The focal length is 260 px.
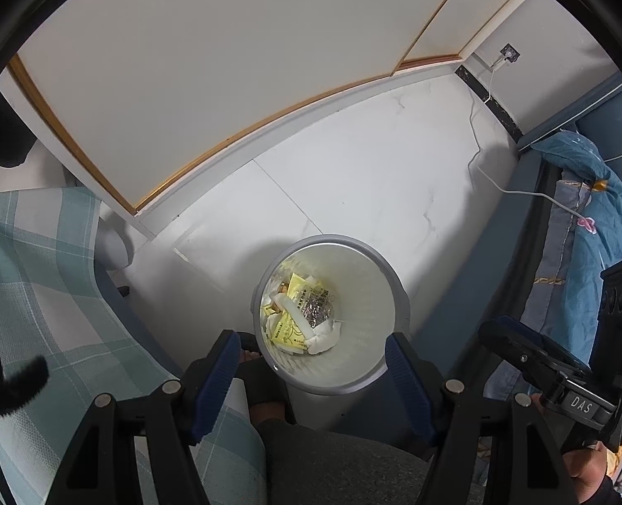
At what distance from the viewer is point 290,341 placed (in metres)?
0.45

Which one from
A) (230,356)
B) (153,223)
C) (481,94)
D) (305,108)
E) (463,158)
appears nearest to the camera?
(230,356)

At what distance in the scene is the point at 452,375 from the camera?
307mm

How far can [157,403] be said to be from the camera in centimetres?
6.0

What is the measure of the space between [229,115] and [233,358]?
390mm

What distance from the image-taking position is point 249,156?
0.52 m

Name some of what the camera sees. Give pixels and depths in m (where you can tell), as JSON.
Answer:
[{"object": "white cable", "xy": [519, 192]}, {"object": "trash", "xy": [300, 317], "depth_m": 0.465}, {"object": "grey round bin", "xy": [332, 239], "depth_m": 0.314}, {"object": "teal plaid cloth", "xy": [40, 280]}]

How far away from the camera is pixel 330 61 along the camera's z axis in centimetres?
39.4

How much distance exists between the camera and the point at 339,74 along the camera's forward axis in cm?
45.9

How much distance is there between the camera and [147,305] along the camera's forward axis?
434mm

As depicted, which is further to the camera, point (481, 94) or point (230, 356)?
point (481, 94)

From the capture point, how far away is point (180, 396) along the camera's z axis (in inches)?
2.64

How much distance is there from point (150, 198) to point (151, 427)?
0.41 meters

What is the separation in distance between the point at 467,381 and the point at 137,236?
658 mm

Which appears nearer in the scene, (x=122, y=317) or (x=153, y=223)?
(x=122, y=317)

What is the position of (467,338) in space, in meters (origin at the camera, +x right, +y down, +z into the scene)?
(0.251, 0.132, 0.335)

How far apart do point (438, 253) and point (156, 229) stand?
662 millimetres

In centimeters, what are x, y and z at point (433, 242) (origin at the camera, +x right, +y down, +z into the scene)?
(31.6, -3.1, 60.9)
